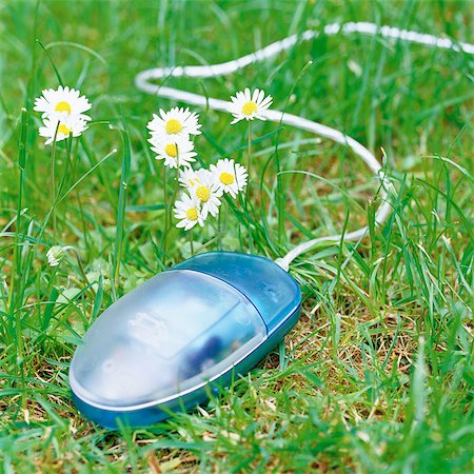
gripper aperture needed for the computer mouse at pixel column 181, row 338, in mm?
Roughly 52 millimetres.
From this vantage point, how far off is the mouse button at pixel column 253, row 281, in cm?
Roughly 51.6 centimetres from the viewpoint.
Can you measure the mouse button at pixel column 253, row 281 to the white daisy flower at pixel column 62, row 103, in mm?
I'd say 115 millimetres.
